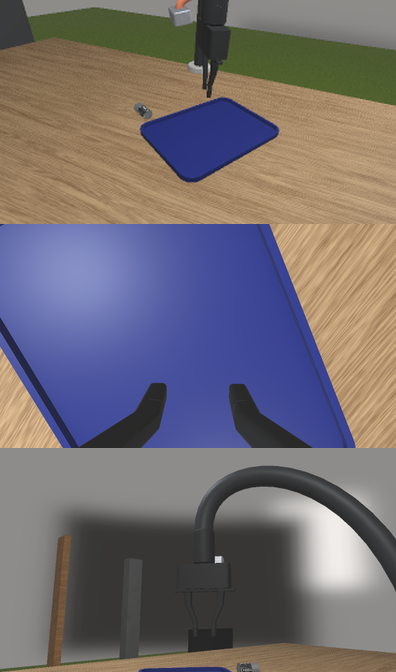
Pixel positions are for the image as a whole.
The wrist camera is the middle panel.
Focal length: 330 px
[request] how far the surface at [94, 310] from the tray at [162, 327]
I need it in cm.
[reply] About 5.1 centimetres.
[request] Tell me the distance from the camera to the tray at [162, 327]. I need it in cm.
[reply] About 24.9 centimetres.
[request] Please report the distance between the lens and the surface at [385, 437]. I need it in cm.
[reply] About 27.6 centimetres.
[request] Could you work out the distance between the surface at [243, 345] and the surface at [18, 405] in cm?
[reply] About 18.5 centimetres.
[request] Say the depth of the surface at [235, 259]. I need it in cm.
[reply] About 23.9 centimetres.
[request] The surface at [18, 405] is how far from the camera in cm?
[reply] About 26.5 centimetres.
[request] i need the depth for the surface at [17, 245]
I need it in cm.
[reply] About 23.5 centimetres.
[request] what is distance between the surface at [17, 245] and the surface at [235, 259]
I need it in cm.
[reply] About 15.5 centimetres.
